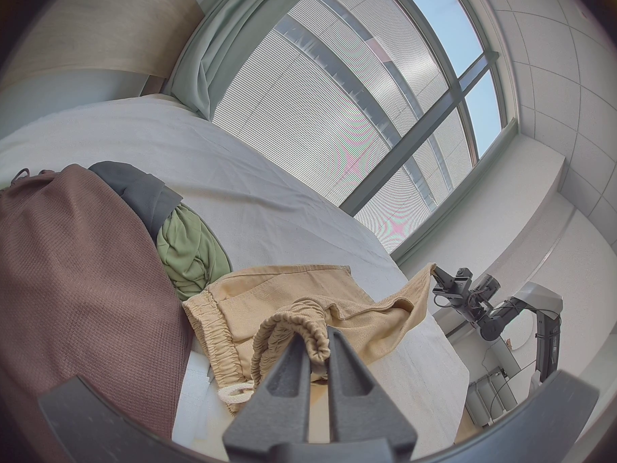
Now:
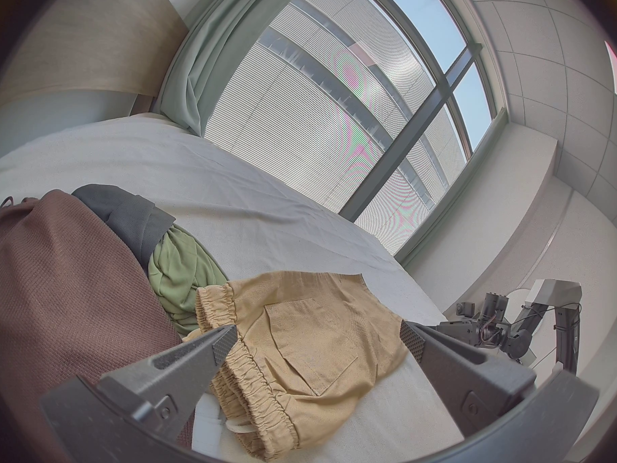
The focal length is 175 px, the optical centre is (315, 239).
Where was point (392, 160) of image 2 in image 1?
[398, 157]
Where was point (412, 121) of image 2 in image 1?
[422, 121]
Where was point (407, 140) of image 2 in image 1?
[415, 139]
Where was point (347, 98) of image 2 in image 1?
[359, 92]
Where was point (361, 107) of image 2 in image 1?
[373, 102]
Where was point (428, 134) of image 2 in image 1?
[437, 136]
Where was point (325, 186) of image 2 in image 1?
[329, 178]
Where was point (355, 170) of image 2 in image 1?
[360, 165]
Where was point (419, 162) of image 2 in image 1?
[425, 163]
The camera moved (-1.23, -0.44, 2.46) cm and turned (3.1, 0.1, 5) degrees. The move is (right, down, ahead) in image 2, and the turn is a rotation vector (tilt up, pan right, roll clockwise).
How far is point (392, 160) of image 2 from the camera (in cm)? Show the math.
Same point in image 1: (398, 157)
Lens distortion: too large to triangulate
Estimated depth ~ 132.7 cm
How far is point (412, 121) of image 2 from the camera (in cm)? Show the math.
Same point in image 1: (422, 121)
Lens distortion: too large to triangulate
Estimated depth ~ 122.3 cm
